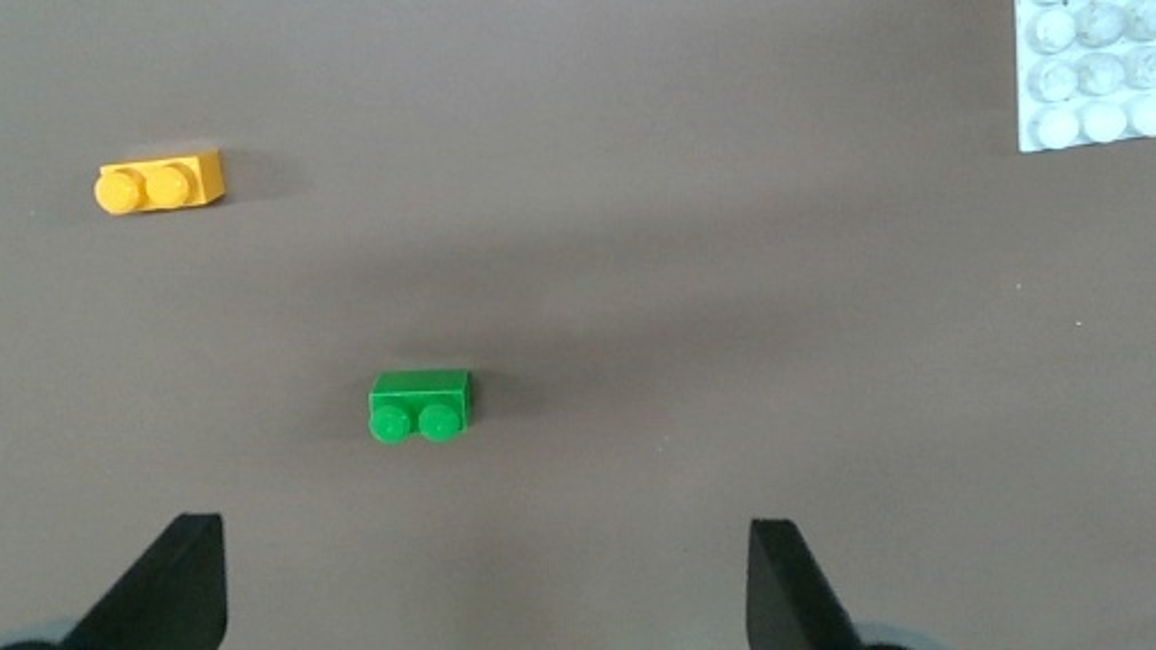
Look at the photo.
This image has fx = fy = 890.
<question>What's the range from the camera to the yellow block, in mm? Leave out the unit.</question>
<answer>537</answer>
<question>Give an estimate of the overall length of the green two-stud brick. Give it in mm. Leave out the unit.</question>
<answer>65</answer>
<question>Jaw opening for the green two-stud brick, in mm? Leave out the unit.</question>
<answer>43</answer>
<question>How far is the green two-stud brick from me, looking through this camera, in mm? Leave out the unit.</question>
<answer>577</answer>
